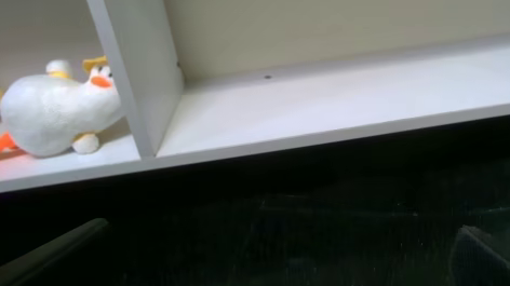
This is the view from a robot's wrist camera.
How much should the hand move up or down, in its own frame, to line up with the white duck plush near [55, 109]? Down 0.060 m.
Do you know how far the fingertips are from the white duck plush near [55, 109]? About 0.280 m.
